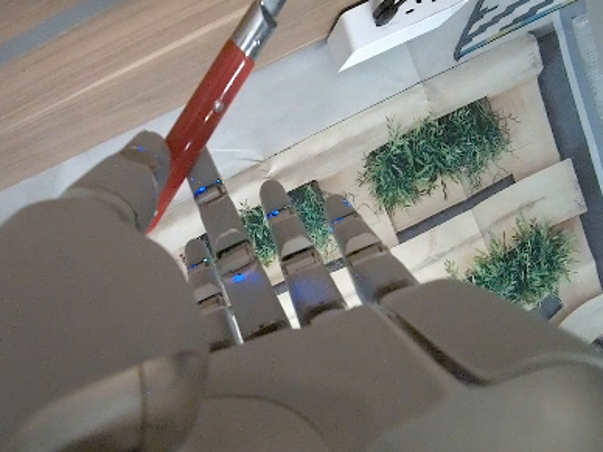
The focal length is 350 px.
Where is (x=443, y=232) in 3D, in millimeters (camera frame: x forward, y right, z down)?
(561, 194, 10)

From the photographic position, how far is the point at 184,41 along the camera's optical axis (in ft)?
0.98

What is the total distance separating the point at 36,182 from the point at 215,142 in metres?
0.27

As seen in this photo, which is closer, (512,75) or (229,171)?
(229,171)

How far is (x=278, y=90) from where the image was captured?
49.3cm

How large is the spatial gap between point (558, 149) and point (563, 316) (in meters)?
0.23

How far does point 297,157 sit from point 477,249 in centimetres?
29.2

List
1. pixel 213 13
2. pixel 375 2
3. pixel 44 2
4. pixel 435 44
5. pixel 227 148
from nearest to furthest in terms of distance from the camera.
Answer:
pixel 44 2 → pixel 213 13 → pixel 375 2 → pixel 227 148 → pixel 435 44

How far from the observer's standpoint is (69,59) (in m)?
0.23

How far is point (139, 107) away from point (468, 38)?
18.53 inches

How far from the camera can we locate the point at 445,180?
565mm

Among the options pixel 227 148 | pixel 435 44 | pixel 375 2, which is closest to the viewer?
pixel 375 2

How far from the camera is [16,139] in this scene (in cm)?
30.2

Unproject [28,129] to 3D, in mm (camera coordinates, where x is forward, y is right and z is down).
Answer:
(297, -271, -90)

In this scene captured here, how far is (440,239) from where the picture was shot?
560mm

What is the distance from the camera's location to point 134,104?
1.222 ft

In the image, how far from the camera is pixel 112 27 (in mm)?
226

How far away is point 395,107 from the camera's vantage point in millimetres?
540

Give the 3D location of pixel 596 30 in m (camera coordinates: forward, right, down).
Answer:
(0.602, 0.391, -0.248)

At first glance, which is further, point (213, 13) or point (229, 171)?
point (229, 171)

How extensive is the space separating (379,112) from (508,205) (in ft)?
0.78

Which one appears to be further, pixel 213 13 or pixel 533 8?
pixel 533 8

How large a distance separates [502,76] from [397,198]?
0.23 meters
